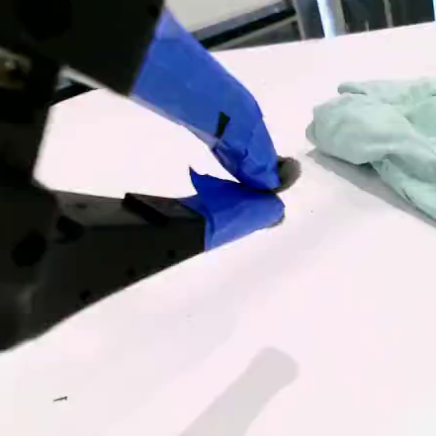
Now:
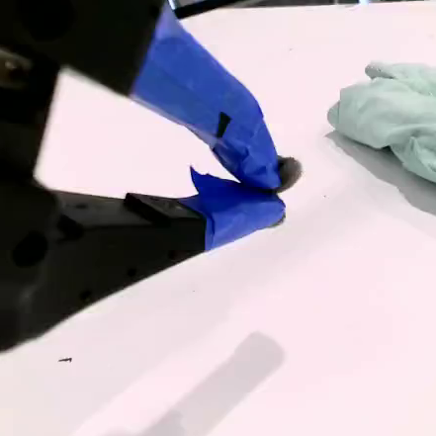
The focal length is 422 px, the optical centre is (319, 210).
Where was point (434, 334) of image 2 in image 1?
[433, 326]
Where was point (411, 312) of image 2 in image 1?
[408, 308]
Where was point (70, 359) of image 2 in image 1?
[65, 397]
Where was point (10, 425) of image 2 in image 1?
out of view
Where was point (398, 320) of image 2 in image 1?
[396, 317]
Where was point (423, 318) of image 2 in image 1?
[420, 312]
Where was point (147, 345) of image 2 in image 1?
[145, 372]
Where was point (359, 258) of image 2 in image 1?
[351, 263]
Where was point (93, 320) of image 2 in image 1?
[87, 355]
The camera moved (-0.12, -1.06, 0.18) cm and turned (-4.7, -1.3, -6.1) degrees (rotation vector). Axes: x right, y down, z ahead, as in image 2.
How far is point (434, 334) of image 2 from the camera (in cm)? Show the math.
In image 1: (433, 326)
Lens distortion: too large to triangulate
Estimated depth ≈ 13.7 cm
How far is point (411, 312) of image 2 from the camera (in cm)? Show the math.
In image 1: (408, 308)
Lens distortion: too large to triangulate
Estimated depth ≈ 14.7 cm
